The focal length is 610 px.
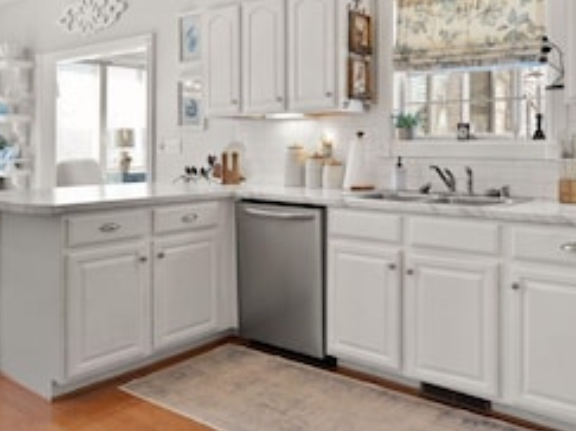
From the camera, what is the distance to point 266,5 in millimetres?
3522

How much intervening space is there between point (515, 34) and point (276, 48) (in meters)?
1.35

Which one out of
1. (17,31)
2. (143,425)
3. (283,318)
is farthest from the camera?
(17,31)

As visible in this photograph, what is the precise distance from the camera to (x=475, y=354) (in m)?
2.58

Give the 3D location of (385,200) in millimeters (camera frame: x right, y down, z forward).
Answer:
(471, -92, 2899)

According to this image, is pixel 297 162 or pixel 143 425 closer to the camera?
pixel 143 425

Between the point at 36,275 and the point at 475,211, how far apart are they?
6.39ft

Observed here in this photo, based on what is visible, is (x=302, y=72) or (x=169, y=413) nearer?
(x=169, y=413)

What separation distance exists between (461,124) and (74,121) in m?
4.41

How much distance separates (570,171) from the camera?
2.70 m

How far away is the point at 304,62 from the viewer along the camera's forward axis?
3.37 m

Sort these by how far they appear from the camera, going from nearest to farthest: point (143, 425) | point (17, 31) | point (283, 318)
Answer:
1. point (143, 425)
2. point (283, 318)
3. point (17, 31)

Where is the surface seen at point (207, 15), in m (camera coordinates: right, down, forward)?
(-0.52, -1.34, 3.87)

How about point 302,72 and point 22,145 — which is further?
point 22,145

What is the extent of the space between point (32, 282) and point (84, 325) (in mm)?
320

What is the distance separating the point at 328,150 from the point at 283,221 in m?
0.71

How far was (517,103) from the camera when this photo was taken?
3.03m

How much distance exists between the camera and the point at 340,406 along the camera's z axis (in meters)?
2.73

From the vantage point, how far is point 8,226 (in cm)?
294

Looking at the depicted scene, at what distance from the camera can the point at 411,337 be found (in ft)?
9.10

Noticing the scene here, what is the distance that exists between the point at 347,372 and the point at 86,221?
1.45 m

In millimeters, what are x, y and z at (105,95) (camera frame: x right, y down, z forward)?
(-1905, -1294, 6308)

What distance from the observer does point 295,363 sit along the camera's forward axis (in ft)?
10.6
